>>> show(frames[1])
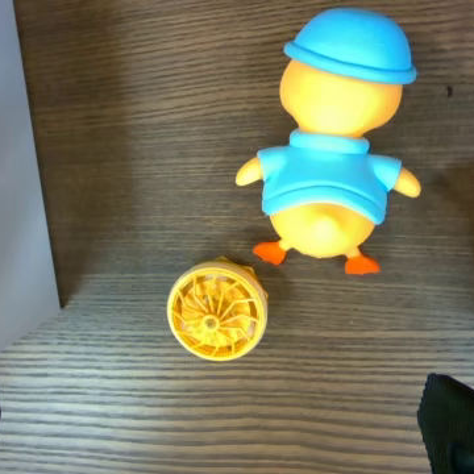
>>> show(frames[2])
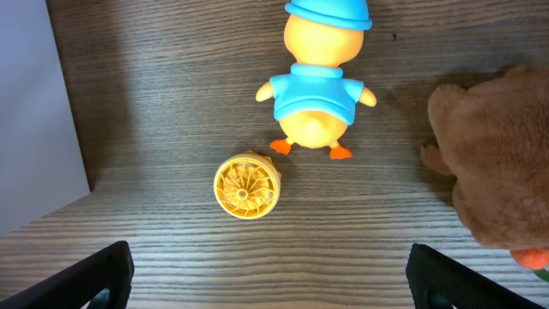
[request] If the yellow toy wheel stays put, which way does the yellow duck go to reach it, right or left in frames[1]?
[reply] Left.
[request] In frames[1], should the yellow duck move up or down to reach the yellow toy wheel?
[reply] Down.
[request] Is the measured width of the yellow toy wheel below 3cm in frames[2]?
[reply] No.
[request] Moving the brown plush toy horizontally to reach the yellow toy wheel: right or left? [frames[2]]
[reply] Left.
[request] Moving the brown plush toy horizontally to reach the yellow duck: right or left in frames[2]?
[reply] Left.
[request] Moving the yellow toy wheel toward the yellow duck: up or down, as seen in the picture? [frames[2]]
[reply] Up.
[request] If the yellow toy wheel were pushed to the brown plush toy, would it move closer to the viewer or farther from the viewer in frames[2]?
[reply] Closer.
